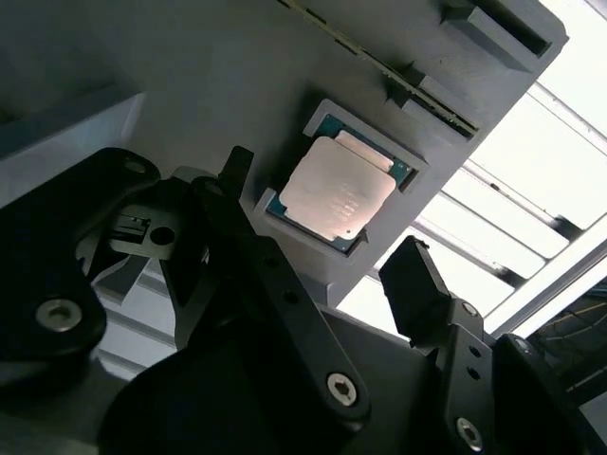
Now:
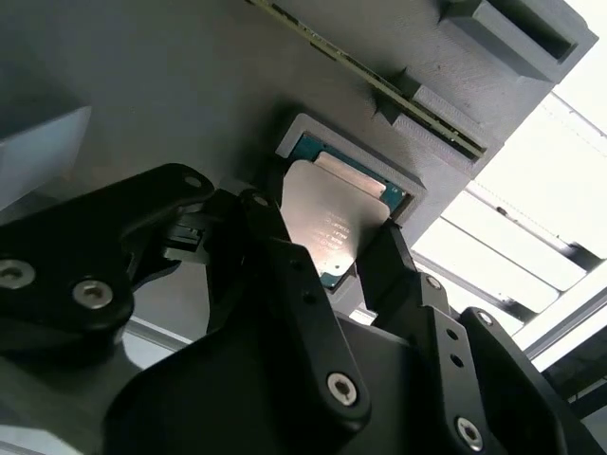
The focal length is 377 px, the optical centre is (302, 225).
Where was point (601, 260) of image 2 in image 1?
[583, 231]
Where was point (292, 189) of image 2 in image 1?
[314, 161]
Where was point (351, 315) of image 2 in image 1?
[362, 279]
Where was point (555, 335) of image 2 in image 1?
[542, 300]
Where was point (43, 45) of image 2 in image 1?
[112, 40]
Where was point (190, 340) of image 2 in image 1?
hidden
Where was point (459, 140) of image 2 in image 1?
[457, 121]
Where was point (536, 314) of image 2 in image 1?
[525, 280]
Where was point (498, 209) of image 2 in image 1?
[492, 185]
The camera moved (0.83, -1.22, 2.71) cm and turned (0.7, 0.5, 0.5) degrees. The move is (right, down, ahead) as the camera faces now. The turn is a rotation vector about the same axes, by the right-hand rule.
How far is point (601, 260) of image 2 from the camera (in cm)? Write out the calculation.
Same point in image 1: (583, 231)
Lens distortion: small
Corrected for the turn = (583, 231) rotated by (-0.7, -0.5, -0.5) degrees = (578, 233)
Shift in y = 233 - 260 = -27 px
Pixels from centre = 233 - 225 = 8 px
Depth = (focal length · move down - pixels from centre · move ahead) / shift = (377 · (-1.22) - 8 · 2.71) / (-27) = (-459.94 - 21.68) / (-27) = -481.62 / (-27) = 17.8 cm
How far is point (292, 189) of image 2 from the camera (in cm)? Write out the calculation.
Same point in image 1: (314, 161)
Lens distortion: small
Corrected for the turn = (314, 161) rotated by (-0.7, -0.5, -0.5) degrees = (310, 166)
Shift in y = 166 - 189 = -23 px
Pixels from centre = 166 - 225 = -59 px
Depth = (focal length · move down - pixels from centre · move ahead) / shift = (377 · (-1.22) - (-59) · 2.71) / (-23) = (-459.94 - (-159.89)) / (-23) = -300.05 / (-23) = 13.0 cm
